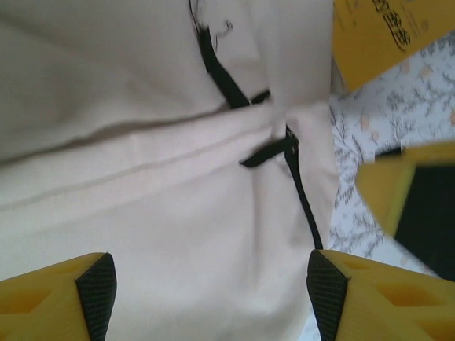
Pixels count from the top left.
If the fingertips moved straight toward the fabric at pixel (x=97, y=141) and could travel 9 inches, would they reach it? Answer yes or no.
yes

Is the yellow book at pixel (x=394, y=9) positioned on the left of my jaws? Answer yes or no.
no

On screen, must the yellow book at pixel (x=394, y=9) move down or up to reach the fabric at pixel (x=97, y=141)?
down

